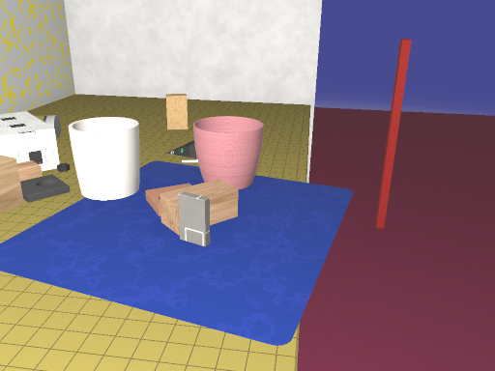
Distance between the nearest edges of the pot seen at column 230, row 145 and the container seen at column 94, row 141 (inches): 3.0
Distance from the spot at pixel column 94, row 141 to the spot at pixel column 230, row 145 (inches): 6.9
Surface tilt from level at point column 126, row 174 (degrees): 86
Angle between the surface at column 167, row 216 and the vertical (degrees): 0
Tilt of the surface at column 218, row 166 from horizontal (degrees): 80
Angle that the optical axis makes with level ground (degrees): 22
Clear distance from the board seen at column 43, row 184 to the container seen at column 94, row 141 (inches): 0.5
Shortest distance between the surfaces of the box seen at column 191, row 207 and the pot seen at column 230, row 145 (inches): 5.2
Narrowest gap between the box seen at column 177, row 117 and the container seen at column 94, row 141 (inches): 11.4
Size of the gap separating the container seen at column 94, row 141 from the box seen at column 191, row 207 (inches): 5.6
